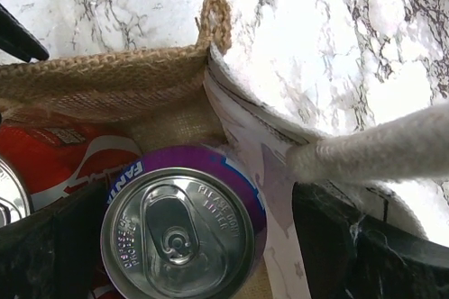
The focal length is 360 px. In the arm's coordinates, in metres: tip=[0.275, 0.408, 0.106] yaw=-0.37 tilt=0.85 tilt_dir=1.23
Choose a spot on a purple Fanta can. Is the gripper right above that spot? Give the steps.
Purple Fanta can: at (181, 238)
Going straight down, the gripper lands at: (199, 187)
Offset right in the picture ≈ -0.004 m
Offset up in the picture ≈ -0.014 m
Picture right, in the arm's axes = (cos(yaw), sin(yaw)) = (cos(-0.37), sin(-0.37)) = (0.932, -0.362)
Picture up, in the arm's axes = (-sin(yaw), cos(yaw)) = (0.362, 0.932)
Move = offset right * picture right + offset up * picture up = -0.004 * (0.932, -0.362) + (-0.014) * (0.362, 0.932) = (-0.009, -0.012) m
Target = tip + move = (0.275, 0.408) + (-0.009, -0.012) = (0.266, 0.396) m
Distance to move = sqrt((-0.009)^2 + (-0.012)^2) = 0.015 m
Lined up (within 0.02 m)? 0.015 < 0.02, so yes
